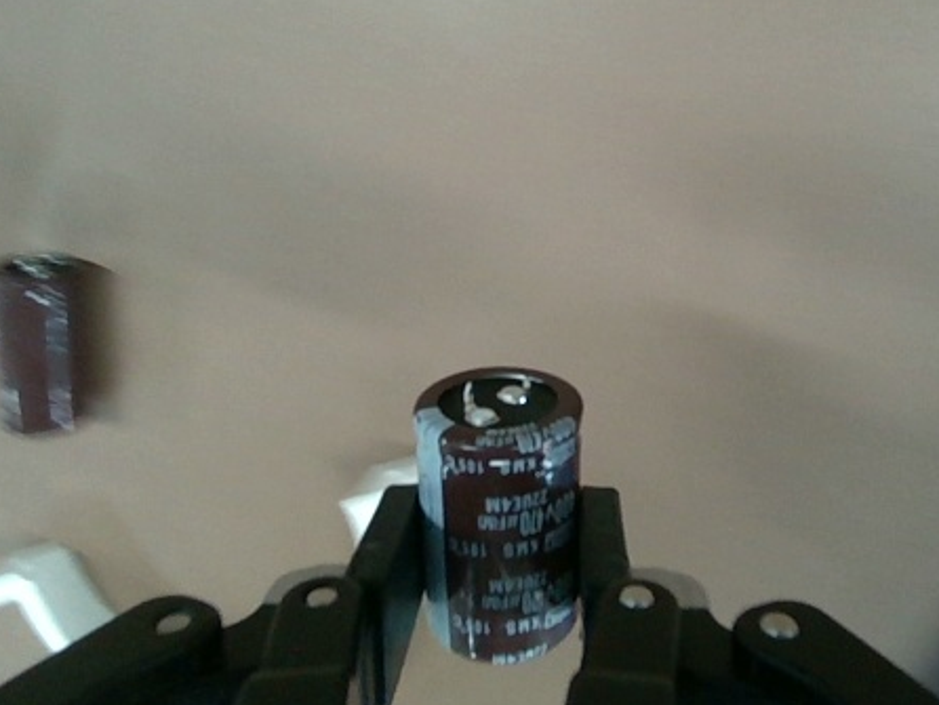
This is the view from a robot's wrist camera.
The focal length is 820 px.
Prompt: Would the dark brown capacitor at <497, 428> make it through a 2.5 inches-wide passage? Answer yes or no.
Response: Yes.

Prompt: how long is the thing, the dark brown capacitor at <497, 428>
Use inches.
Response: About 2.1 inches.

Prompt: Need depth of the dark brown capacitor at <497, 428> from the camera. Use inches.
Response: About 5.8 inches.

